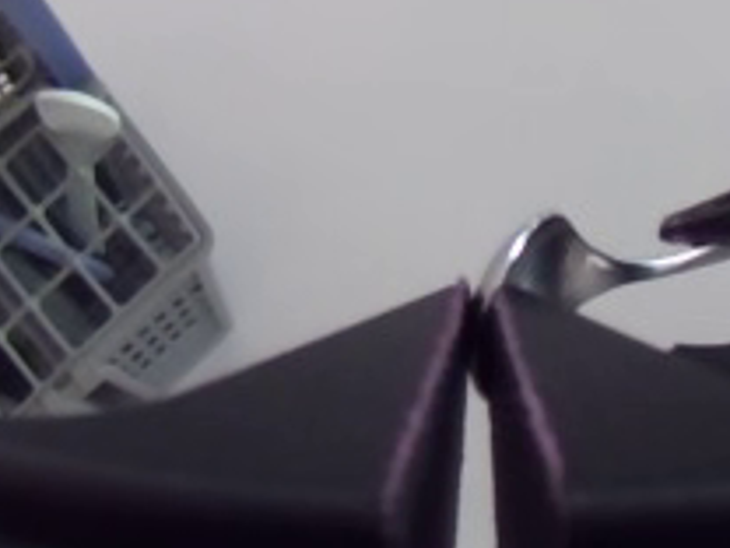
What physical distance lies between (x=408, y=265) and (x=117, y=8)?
7.36 inches

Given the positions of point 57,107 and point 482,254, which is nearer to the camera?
point 57,107

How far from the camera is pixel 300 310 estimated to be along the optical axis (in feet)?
1.09

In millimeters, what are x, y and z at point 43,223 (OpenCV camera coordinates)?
(-90, -11, 211)

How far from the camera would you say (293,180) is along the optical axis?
0.35 meters

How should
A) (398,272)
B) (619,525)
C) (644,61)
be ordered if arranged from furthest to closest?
(644,61) > (398,272) > (619,525)

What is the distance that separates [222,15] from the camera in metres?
0.36

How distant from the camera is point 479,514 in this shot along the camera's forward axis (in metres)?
0.32

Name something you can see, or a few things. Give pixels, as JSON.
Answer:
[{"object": "spoon", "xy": [580, 258]}]

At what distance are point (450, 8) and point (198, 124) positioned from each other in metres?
0.14

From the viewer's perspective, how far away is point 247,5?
1.203 feet

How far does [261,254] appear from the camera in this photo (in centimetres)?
33.8

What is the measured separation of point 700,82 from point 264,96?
221 mm

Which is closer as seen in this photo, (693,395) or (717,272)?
(693,395)

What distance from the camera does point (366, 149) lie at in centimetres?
35.3

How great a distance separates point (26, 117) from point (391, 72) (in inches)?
7.55

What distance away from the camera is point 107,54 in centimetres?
35.5

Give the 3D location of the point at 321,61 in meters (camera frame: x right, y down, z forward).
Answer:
(-0.021, -0.098, 0.362)
